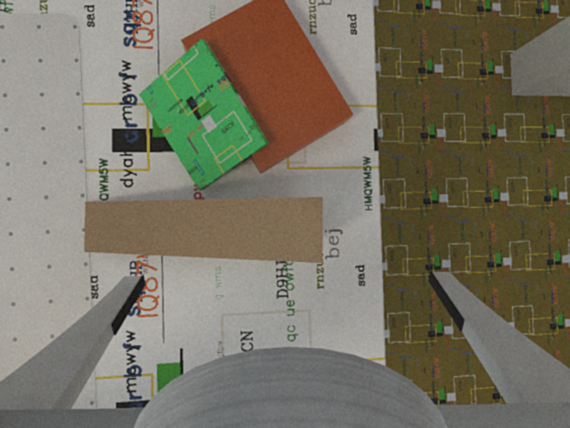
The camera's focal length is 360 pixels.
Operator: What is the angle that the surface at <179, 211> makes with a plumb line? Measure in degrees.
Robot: 63 deg
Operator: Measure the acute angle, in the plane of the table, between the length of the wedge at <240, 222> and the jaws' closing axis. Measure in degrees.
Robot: 1 deg
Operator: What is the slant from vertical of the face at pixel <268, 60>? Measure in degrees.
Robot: 90 deg
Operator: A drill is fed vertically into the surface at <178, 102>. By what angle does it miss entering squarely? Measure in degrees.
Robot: 26 deg
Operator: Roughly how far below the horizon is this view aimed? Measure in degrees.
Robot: 84 deg
